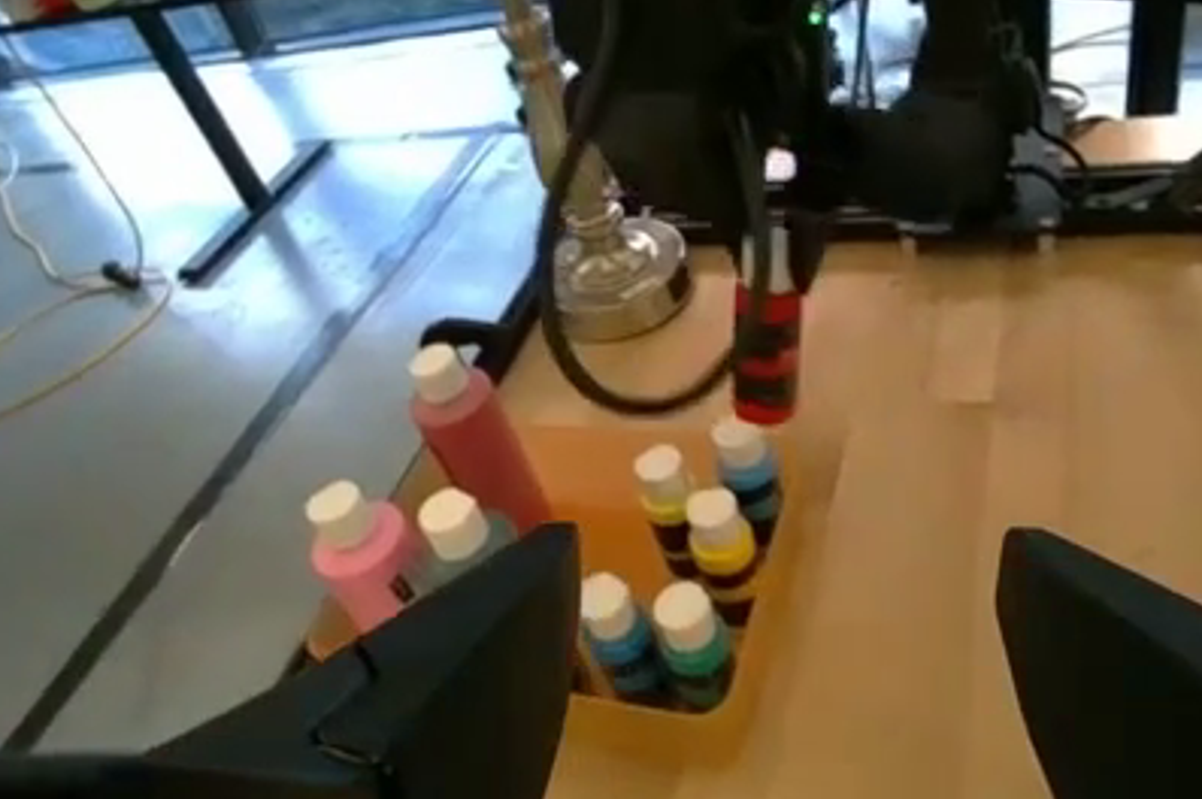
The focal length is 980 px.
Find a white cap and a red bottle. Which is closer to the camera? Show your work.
White cap: at (455, 525), depth ~ 45.5 cm
Red bottle: at (461, 419), depth ~ 55.5 cm
Comparison: 45.5 < 55.5
Closer: white cap
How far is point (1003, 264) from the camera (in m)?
0.763
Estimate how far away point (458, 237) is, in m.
2.732
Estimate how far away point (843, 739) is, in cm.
50.9
